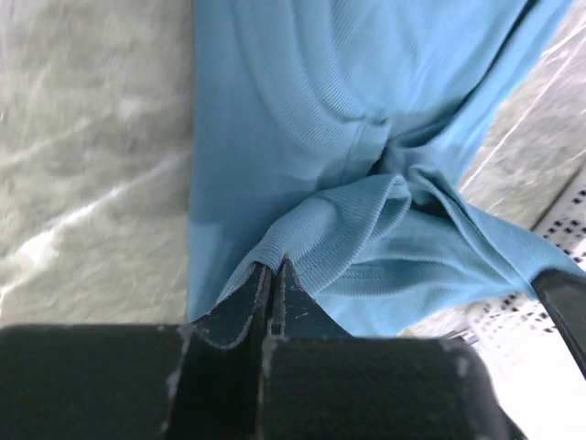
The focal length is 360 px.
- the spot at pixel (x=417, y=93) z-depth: 0.188 metres
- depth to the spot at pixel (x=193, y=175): 0.151 metres
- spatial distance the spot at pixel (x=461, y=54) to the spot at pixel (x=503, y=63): 0.034 metres
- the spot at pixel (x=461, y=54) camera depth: 0.189 metres
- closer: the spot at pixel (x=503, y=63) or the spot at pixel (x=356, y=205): The spot at pixel (x=356, y=205)
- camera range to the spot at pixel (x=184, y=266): 0.183 metres
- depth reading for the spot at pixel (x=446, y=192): 0.184 metres
